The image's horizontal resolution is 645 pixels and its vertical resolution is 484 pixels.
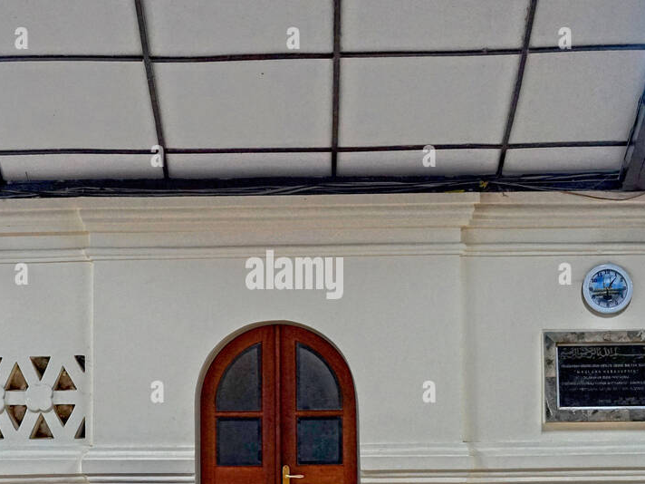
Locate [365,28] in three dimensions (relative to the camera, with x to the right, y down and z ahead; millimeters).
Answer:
(264, -1314, 6812)

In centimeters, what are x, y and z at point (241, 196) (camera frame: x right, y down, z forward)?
(-59, -33, 793)

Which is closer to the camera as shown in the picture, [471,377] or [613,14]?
[613,14]

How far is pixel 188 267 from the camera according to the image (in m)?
8.09

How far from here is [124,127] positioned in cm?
752

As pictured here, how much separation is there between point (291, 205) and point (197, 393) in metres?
1.58

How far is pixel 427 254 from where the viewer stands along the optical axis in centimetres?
808

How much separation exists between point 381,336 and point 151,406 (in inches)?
70.4

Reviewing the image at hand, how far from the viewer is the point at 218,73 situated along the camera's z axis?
7.13 meters

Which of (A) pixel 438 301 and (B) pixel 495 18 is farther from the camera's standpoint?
(A) pixel 438 301

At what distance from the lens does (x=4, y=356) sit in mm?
8026

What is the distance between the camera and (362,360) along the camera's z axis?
8.02 m

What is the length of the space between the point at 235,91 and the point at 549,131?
221 cm

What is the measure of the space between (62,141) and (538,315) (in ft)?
12.2

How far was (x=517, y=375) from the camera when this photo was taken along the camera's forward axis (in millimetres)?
8084

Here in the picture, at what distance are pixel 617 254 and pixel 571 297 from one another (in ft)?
1.56

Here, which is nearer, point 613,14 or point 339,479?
point 613,14

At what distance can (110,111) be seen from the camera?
7.39 metres

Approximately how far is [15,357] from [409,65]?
11.8ft

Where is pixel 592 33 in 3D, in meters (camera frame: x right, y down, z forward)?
(1.69, -1.29, 6.91)

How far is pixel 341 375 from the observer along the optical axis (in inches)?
326
